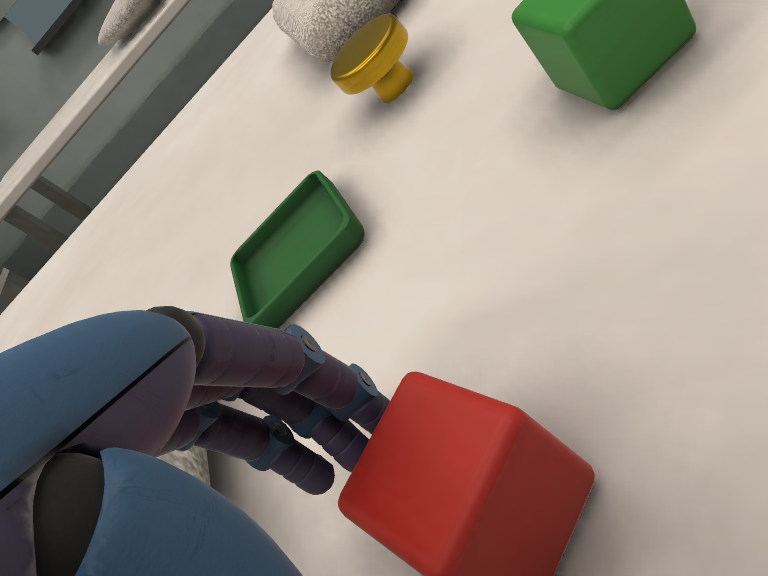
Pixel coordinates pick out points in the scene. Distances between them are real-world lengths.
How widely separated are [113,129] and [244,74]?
4846 mm

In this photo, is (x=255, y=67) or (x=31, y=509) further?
(x=255, y=67)

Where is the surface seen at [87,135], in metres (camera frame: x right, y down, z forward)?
(-2.423, -1.246, 4.972)

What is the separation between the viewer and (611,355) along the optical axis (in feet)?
0.68

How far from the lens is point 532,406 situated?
21.7 centimetres

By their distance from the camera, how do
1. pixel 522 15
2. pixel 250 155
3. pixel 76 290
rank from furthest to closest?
pixel 76 290
pixel 250 155
pixel 522 15

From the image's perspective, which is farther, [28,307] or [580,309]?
[28,307]

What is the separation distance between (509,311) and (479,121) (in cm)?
13.8

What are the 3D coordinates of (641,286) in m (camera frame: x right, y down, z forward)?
(0.091, -0.001, 0.214)

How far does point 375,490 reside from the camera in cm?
17.6

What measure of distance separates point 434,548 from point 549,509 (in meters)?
0.04

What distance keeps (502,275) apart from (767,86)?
4.73 inches

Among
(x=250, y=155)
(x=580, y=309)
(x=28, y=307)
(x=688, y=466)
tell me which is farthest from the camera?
(x=28, y=307)

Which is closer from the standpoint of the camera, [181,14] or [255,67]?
[255,67]

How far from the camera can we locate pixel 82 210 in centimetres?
300.9

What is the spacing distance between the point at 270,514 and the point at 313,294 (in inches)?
5.05

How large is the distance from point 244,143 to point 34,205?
210.07 inches

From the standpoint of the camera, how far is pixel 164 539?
7.8 cm

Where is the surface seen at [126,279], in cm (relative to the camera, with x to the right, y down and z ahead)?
(-26.0, -0.9, 61.5)

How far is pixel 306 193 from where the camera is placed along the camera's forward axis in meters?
0.41

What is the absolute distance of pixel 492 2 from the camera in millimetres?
410

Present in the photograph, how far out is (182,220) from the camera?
1.963ft

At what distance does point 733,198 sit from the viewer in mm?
209
